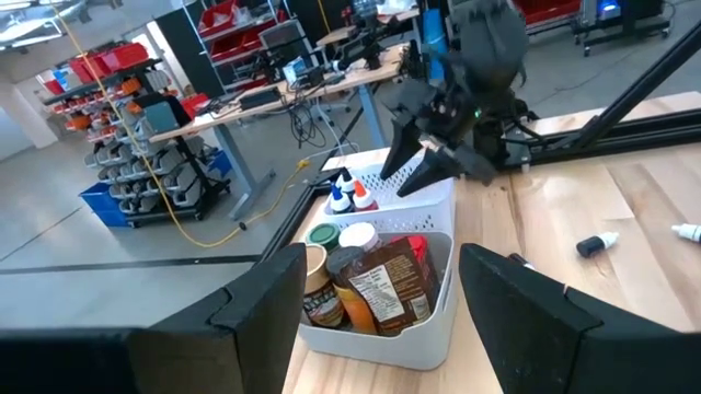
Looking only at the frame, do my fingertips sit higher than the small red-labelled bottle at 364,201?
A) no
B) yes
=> A
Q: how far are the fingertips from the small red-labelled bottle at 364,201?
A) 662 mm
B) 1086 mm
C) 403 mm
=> C
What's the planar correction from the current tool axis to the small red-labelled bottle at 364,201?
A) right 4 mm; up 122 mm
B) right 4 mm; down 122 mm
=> B
